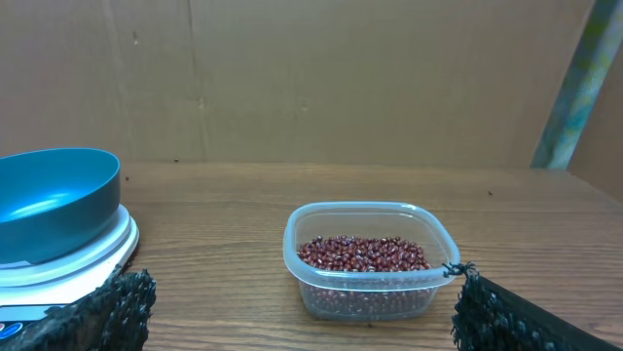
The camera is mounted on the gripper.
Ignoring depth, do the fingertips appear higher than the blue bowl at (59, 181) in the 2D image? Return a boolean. False.
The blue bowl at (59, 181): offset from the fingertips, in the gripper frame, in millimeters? Move 316 millimeters left, 102 millimeters down and 281 millimeters forward.
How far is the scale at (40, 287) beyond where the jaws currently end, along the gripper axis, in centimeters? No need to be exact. 15 centimeters.
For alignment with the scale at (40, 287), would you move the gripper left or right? It's left for the scale at (40, 287).
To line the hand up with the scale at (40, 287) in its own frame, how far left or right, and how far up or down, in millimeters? To center the scale at (40, 287) on the tool axis, the gripper moves 255 millimeters left and 150 millimeters down.
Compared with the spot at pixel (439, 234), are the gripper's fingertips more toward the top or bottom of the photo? The gripper's fingertips are closer to the bottom edge than the spot at pixel (439, 234).
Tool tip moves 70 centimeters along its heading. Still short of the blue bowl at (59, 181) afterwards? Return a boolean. False
